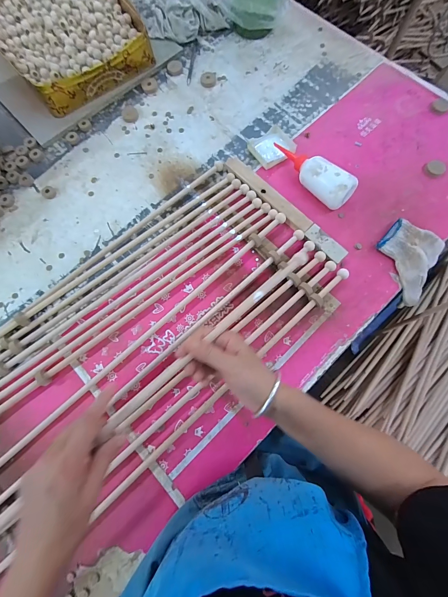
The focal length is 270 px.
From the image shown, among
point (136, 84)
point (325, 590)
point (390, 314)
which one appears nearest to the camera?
point (325, 590)

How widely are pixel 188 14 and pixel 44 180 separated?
19.53 inches

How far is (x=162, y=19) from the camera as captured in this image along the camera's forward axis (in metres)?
0.62

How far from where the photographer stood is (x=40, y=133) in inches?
22.53

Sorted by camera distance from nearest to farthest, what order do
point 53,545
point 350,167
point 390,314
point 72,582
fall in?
1. point 53,545
2. point 72,582
3. point 350,167
4. point 390,314

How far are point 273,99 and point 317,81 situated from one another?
0.368ft

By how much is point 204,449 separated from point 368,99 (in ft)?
2.51

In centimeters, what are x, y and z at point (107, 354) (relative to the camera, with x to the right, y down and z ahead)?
(-19.5, 9.5, 45.4)

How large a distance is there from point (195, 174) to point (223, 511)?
0.55m

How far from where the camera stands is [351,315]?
1.514 ft

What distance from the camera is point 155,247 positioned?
0.50 metres

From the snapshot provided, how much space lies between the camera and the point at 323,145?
1.823 ft

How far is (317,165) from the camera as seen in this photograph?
18.87 inches

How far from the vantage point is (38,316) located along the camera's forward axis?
0.47 meters

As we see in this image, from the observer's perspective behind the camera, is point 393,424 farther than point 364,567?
Yes

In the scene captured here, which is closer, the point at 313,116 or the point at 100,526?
the point at 100,526

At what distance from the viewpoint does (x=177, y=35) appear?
618mm

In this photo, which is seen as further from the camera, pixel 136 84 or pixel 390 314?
pixel 390 314

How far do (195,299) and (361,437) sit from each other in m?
0.31

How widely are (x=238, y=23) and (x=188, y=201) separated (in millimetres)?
452

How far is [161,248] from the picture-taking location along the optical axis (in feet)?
1.65

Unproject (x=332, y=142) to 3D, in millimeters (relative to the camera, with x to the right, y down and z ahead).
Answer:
(225, -325, 560)

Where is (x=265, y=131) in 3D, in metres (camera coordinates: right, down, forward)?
(0.087, -0.353, 0.571)
